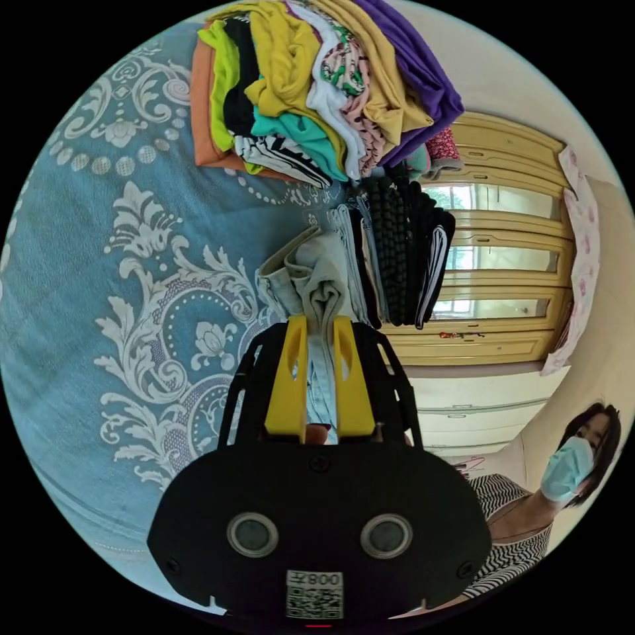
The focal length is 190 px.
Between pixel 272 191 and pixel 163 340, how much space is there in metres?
0.295

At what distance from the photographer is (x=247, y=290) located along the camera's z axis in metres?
0.247

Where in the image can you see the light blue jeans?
[311,278]

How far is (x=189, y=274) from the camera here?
16.5 cm

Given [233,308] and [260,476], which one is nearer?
[260,476]

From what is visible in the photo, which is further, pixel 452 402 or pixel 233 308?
pixel 452 402

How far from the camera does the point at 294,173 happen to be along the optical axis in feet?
0.832

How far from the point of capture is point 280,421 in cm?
6.4

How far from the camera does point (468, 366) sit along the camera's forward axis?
4.775 ft

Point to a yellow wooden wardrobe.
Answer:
(509, 264)

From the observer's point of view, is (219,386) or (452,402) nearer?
(219,386)

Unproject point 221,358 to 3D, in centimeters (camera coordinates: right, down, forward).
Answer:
(-12.0, 4.2, 20.8)

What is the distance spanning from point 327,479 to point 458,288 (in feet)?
5.065

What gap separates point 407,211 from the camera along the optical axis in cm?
47.0

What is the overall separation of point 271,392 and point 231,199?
25.5 cm

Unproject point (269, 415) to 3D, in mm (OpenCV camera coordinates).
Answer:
(-19, 36, 66)

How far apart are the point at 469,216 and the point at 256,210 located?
131.0 cm

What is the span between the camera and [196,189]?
15.3 centimetres

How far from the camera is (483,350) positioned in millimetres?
1297
